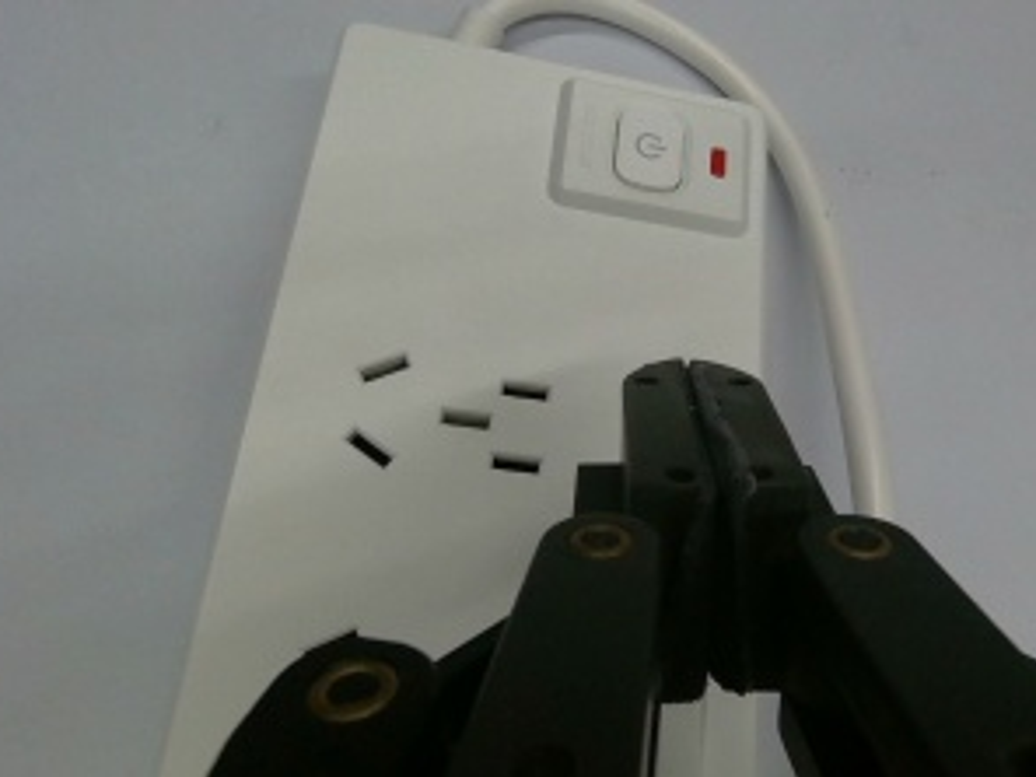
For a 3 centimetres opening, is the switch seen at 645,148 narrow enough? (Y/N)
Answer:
Y.
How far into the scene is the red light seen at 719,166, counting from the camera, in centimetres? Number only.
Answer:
14.9
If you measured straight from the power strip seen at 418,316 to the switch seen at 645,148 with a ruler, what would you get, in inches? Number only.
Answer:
2.1
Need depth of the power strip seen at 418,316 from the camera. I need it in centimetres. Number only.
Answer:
12.9
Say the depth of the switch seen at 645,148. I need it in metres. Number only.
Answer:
0.145
